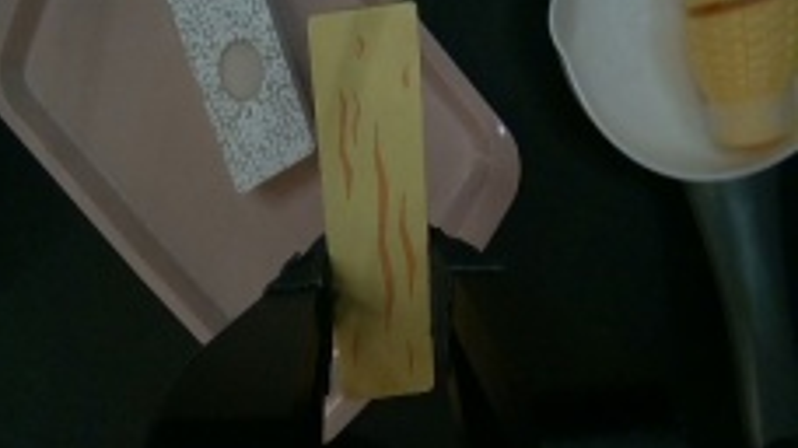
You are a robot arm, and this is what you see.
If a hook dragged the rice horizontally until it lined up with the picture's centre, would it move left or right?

right

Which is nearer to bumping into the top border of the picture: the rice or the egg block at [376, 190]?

the rice

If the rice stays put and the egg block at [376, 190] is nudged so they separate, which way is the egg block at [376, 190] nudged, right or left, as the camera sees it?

right

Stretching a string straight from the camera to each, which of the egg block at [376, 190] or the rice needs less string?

the egg block

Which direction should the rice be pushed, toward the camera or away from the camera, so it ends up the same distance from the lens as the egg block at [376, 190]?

toward the camera

